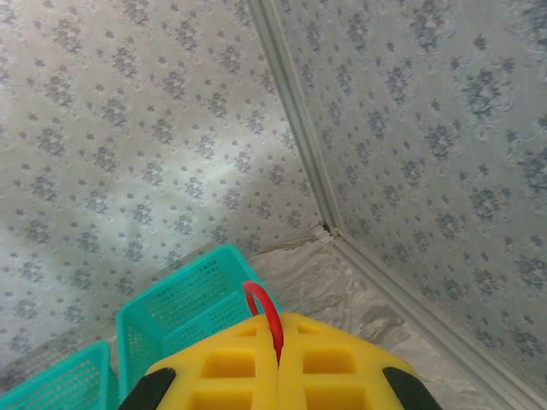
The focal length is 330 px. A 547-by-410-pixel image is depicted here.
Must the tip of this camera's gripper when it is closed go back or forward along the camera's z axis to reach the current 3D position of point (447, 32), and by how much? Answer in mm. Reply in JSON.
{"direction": "forward", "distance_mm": 215}

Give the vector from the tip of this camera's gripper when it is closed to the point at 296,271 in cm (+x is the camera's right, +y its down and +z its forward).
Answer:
(4.5, 10.6, 62.5)

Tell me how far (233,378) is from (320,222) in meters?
0.799

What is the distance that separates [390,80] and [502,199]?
189 mm

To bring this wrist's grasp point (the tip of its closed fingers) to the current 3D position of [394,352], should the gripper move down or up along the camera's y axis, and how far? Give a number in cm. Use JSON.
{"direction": "down", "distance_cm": 18.7}

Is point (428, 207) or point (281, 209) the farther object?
point (281, 209)

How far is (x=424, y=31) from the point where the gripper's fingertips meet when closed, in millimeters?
350

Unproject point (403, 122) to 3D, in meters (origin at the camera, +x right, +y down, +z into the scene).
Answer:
(0.167, -0.107, 0.429)

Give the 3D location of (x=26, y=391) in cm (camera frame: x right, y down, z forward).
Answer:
(-42.3, 31.7, 56.4)

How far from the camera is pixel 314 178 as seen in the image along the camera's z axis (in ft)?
2.538

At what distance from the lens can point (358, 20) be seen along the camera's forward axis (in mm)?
408

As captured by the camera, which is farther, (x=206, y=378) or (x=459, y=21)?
(x=459, y=21)

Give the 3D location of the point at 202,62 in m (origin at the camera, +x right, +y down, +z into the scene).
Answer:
(-0.133, -0.261, 0.607)

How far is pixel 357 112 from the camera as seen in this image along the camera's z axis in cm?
51.5

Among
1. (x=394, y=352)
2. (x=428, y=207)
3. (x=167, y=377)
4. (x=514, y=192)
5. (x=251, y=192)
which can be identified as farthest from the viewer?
(x=251, y=192)

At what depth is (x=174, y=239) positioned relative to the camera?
2.362 feet

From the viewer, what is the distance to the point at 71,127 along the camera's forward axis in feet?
1.862

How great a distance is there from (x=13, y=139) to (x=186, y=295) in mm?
410

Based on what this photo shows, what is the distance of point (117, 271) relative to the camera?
0.697 meters

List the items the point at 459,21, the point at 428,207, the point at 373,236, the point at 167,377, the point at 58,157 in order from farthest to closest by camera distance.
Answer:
the point at 373,236, the point at 58,157, the point at 428,207, the point at 459,21, the point at 167,377

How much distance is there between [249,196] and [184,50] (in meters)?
0.320

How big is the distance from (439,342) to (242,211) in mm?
456

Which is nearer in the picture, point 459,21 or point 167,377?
point 167,377

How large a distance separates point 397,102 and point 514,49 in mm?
161

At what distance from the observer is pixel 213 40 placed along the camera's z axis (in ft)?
1.968

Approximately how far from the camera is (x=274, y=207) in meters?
0.786

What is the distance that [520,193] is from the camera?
0.323m
